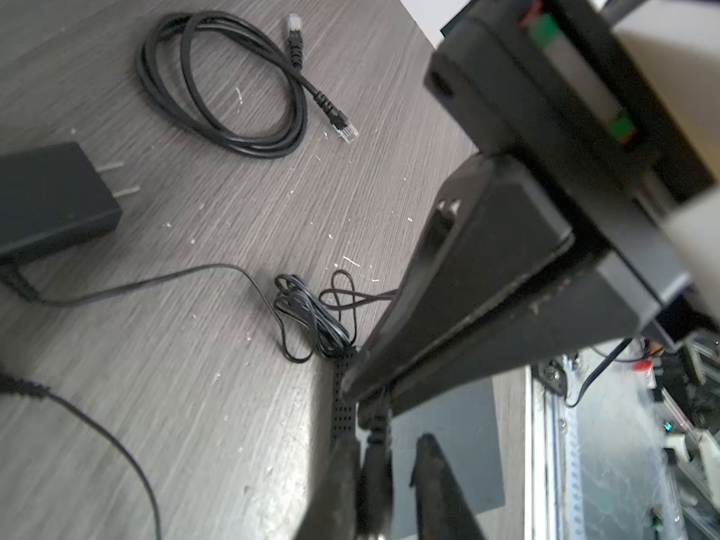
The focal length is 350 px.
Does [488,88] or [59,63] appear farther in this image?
[59,63]

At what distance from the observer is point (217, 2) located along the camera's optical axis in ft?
0.856

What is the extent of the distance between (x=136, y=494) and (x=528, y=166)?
0.195 metres

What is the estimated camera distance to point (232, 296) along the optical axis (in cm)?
21.1

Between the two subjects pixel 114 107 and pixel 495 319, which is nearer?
pixel 495 319

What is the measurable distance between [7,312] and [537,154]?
20.0cm

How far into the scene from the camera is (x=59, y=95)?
0.600ft

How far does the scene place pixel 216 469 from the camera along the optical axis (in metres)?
0.183

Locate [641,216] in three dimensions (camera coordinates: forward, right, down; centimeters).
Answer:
(6.6, 5.7, -1.0)

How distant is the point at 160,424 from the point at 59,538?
1.76 inches

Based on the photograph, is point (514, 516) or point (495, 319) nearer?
point (495, 319)

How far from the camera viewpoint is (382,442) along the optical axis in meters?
0.085

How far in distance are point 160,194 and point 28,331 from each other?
3.23 inches

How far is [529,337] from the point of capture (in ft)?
0.258

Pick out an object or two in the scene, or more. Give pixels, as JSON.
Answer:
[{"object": "limp cord", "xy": [377, 424]}]

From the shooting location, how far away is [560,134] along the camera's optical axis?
64 mm

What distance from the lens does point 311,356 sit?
0.233m

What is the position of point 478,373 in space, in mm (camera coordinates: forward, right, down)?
(87, 30, 24)
